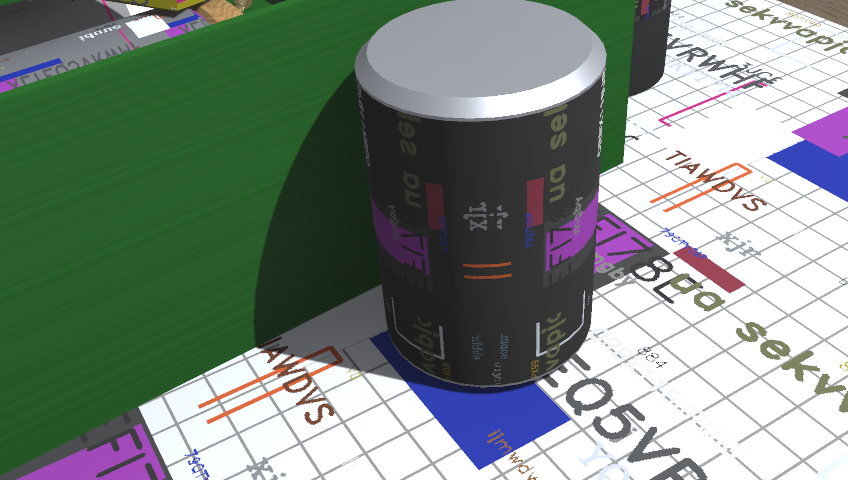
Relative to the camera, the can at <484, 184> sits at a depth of 252 mm.
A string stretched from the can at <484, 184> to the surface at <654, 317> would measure 110 mm.
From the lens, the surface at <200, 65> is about 264 mm away.
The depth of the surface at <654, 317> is 328 mm.
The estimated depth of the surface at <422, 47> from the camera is 266 mm.
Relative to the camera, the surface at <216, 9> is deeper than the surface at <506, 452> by 91 mm.
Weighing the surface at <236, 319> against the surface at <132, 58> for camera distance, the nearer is the surface at <132, 58>.
